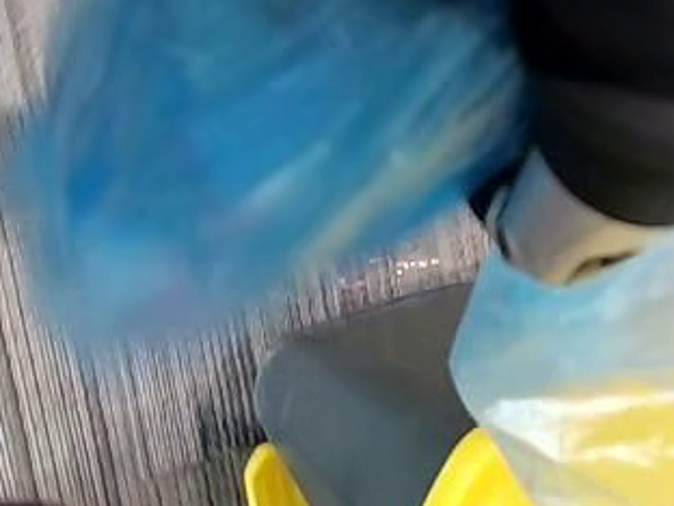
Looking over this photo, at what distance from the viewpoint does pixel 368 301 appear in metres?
0.64

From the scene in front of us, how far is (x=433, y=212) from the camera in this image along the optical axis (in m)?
0.09

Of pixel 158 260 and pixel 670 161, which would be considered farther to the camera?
pixel 158 260

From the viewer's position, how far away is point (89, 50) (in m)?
0.08

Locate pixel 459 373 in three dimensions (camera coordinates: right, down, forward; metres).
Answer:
(0.030, 0.029, 0.158)

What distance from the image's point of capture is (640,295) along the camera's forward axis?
158 millimetres

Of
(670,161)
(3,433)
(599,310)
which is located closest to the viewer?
(670,161)

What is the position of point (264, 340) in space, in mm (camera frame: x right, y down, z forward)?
(-61, 77, 608)

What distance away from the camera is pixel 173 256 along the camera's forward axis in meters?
0.09

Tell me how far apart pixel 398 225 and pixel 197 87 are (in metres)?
0.03

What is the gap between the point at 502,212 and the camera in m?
0.10

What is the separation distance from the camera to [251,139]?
0.08m

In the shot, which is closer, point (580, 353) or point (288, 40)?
point (288, 40)

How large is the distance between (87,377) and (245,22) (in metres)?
0.54

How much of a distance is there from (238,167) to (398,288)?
1.876 ft

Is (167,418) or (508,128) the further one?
(167,418)

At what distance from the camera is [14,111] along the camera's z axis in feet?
1.79

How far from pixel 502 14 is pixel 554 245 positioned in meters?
0.03

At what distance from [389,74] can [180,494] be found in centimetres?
58.2

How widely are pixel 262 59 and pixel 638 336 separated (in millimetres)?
129

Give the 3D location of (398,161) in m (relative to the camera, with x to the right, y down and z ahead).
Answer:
(0.008, -0.012, 0.084)

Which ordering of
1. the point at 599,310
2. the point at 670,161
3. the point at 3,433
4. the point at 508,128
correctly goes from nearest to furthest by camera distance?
the point at 670,161
the point at 508,128
the point at 599,310
the point at 3,433

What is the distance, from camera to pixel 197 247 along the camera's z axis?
0.301ft
